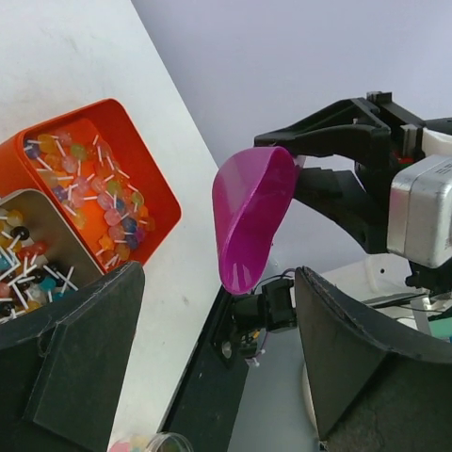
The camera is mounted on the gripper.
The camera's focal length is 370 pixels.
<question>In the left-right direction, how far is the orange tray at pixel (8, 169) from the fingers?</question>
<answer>Left: 20 centimetres</answer>
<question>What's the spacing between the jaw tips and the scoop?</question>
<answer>6 centimetres</answer>
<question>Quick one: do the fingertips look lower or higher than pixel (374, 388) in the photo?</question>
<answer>Higher</answer>
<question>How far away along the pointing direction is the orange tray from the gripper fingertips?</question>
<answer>17 centimetres</answer>
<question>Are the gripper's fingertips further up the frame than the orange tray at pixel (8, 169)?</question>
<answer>No</answer>
